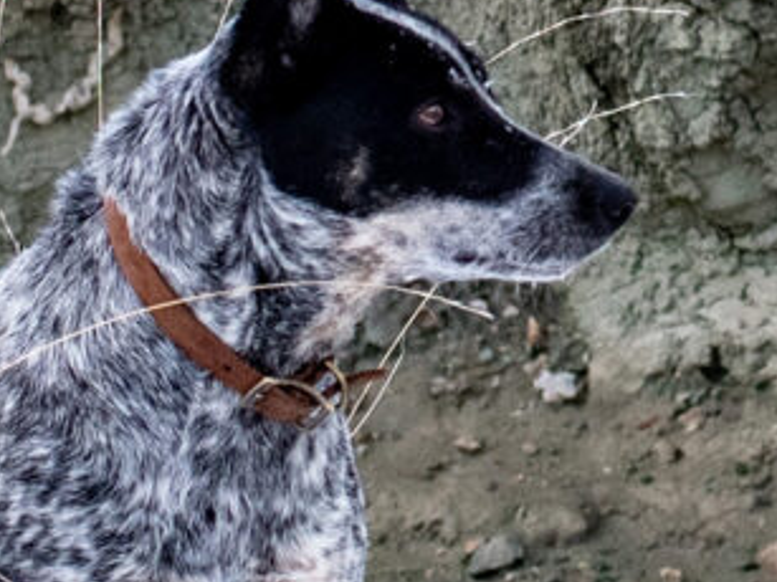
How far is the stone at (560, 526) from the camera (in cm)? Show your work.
Edges: (520, 529), (599, 521)
True size ≈ 29.3 cm
Size in the image = sqrt((599 - 520)^2 + (529 - 521)^2) = 79 px
Focal length ≈ 1920 px
Depth = focal length * true size / size in the image = 1920 * 29.3 / 79 = 712.1 cm
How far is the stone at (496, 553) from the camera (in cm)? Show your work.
Edges: (466, 571), (523, 544)
True size ≈ 23.1 cm
Size in the image = sqrt((523 - 466)^2 + (571 - 544)^2) = 63 px
Depth = focal length * true size / size in the image = 1920 * 23.1 / 63 = 704.0 cm
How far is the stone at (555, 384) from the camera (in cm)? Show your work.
Edges: (533, 386), (583, 386)
True size ≈ 19.7 cm
Size in the image = 583 - 533 = 50 px
Depth = focal length * true size / size in the image = 1920 * 19.7 / 50 = 756.5 cm
